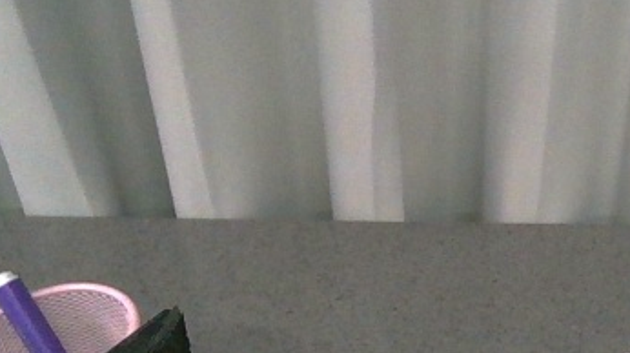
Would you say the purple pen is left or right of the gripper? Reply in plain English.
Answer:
From what I can see, left.
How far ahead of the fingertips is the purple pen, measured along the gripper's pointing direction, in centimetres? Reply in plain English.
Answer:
Around 23 cm forward.
